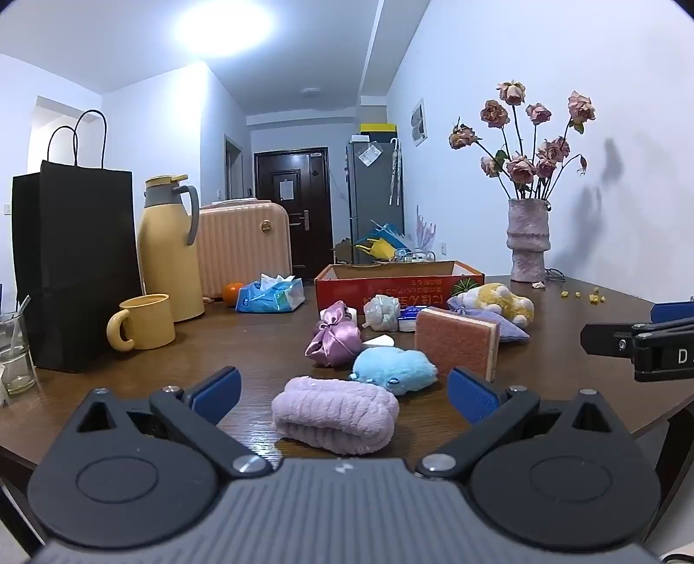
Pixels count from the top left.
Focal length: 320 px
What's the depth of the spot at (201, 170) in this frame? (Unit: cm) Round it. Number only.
272
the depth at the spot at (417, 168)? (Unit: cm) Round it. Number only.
266
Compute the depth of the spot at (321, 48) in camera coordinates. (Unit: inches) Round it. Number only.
101
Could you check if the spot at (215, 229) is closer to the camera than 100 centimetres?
yes
